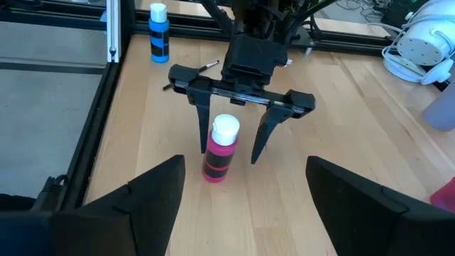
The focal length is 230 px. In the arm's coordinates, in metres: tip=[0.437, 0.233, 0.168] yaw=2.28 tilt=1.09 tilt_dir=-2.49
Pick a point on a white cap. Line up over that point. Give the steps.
White cap: at (226, 124)
Where the gripper would land: below the picture
Error right in the picture ≈ -0.001 m
Error up in the picture ≈ 0.100 m
Picture right, in the arm's axes = (cos(yaw), sin(yaw)) = (cos(2.28), sin(2.28)) = (-0.651, 0.759)
Picture up, in the arm's axes = (-sin(yaw), cos(yaw)) = (-0.759, -0.651)
Move = error right * picture right + error up * picture up = -0.001 * (-0.651, 0.759) + 0.100 * (-0.759, -0.651) = (-0.075, -0.066) m
New position = tip + move = (0.437, 0.233) + (-0.075, -0.066) = (0.362, 0.167) m
Distance to move = sqrt((-0.075)^2 + (-0.066)^2) = 0.100 m
Already lined up (within 0.02 m)? 0.100 >= 0.02, so no
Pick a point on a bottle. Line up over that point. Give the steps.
Bottle: at (222, 141)
Where the gripper would land: below the picture
Error right in the picture ≈ -0.003 m
Error up in the picture ≈ 0.090 m
Picture right, in the arm's axes = (cos(yaw), sin(yaw)) = (cos(2.28), sin(2.28)) = (-0.651, 0.759)
Picture up, in the arm's axes = (-sin(yaw), cos(yaw)) = (-0.759, -0.651)
Move = error right * picture right + error up * picture up = -0.003 * (-0.651, 0.759) + 0.090 * (-0.759, -0.651) = (-0.066, -0.061) m
New position = tip + move = (0.437, 0.233) + (-0.066, -0.061) = (0.371, 0.172) m
Distance to move = sqrt((-0.066)^2 + (-0.061)^2) = 0.090 m
Already lined up (within 0.02 m)? 0.090 >= 0.02, so no
